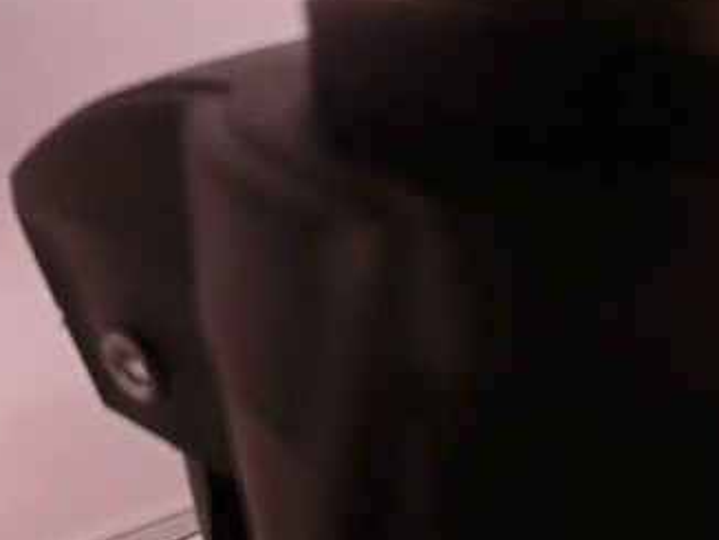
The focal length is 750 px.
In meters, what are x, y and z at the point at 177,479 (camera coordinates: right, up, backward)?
(-0.116, -0.131, -0.454)

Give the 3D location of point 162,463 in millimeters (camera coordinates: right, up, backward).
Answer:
(-123, -119, -444)

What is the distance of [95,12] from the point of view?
33.2 centimetres

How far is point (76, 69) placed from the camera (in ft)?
1.106

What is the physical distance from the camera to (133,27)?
0.346m

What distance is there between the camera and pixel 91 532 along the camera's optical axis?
0.429 m

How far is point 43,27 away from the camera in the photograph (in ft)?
1.053

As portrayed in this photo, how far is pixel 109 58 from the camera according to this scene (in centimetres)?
34.5

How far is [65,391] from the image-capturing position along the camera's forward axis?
39.2cm

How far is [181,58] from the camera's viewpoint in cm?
36.6

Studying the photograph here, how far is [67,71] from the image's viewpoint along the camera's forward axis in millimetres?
336
